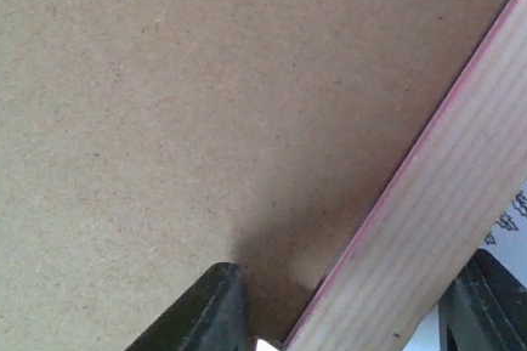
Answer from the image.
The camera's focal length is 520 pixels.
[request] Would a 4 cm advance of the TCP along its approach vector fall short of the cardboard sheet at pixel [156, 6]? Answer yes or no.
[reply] No.
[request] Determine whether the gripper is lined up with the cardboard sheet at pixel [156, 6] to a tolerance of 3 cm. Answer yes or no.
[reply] No.
